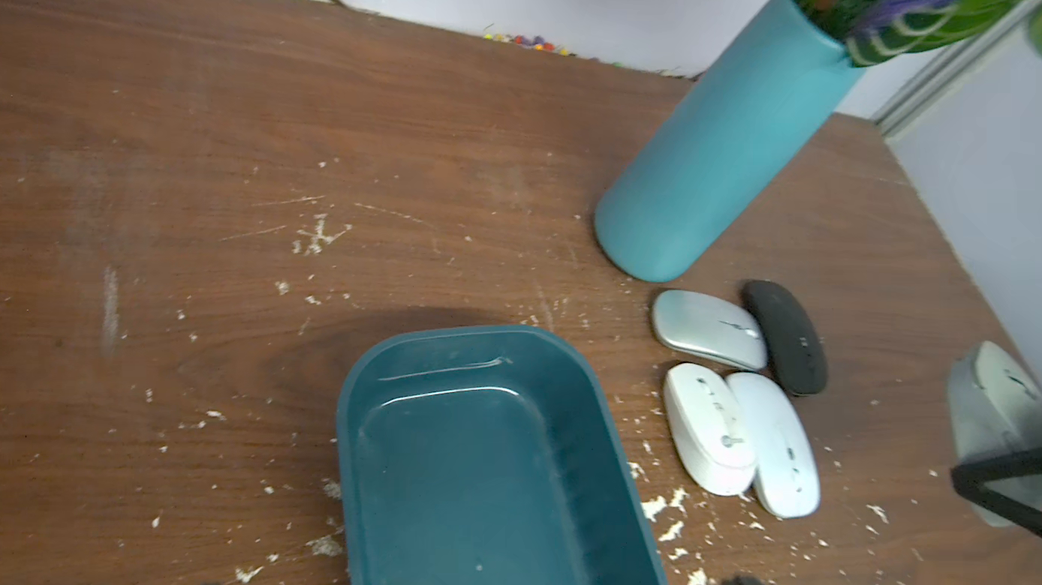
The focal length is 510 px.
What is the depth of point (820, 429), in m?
0.444
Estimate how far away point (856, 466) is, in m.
0.437
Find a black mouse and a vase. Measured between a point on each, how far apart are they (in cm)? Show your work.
Black mouse: pixel (796, 353), depth ~ 44.5 cm
Vase: pixel (761, 100), depth ~ 31.6 cm
Offset in the image plane ~ 18.9 cm
Depth offset = 44.5 - 31.6 = 12.9 cm
Total distance = sqrt(offset in the image plane**2 + depth offset**2) = sqrt(18.9**2 + 12.9**2) = 22.9 cm
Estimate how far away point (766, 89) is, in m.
0.313
